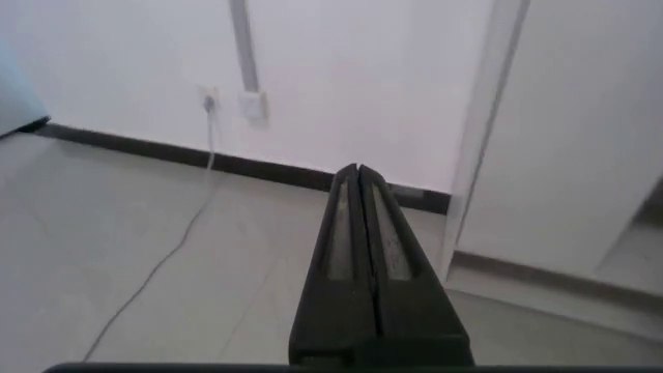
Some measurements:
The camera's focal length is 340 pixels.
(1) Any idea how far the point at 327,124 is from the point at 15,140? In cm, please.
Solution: around 119.3 cm
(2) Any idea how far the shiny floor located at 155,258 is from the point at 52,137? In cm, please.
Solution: around 79.8 cm
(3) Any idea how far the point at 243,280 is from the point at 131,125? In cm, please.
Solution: around 67.5 cm
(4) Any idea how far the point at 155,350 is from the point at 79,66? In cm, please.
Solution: around 85.7 cm
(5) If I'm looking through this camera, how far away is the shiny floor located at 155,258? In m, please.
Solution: around 0.805 m
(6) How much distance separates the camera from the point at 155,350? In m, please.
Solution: around 0.650 m
